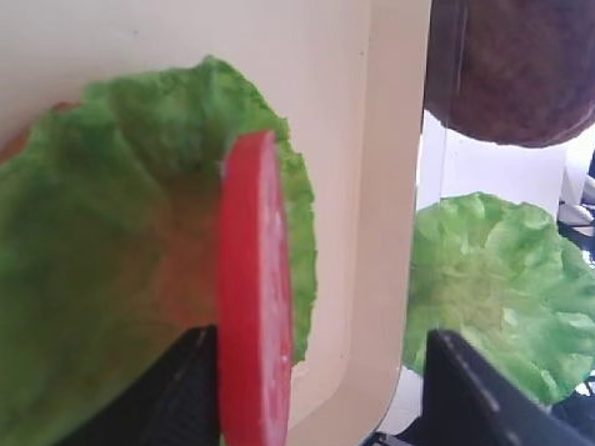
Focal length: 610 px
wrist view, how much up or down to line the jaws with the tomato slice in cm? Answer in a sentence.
In the wrist camera image, the vertical offset of the tomato slice from the gripper's pointing line is 1.3 cm up.
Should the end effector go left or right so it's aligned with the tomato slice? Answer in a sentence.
Horizontally, the tomato slice is offset from the gripper to the left.
